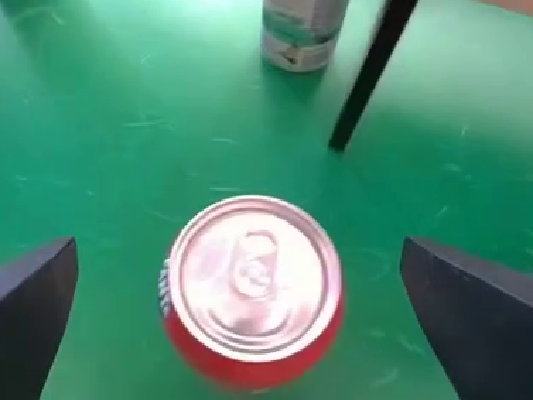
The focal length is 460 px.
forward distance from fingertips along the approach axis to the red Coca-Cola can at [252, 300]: 0.028 metres
